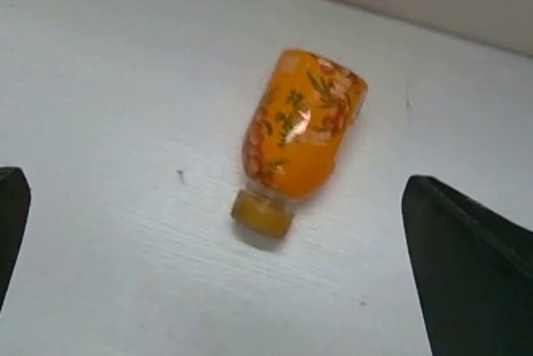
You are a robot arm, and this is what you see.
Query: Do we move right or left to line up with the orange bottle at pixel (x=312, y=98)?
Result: right
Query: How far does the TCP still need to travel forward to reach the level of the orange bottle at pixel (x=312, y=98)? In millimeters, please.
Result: 174 millimeters
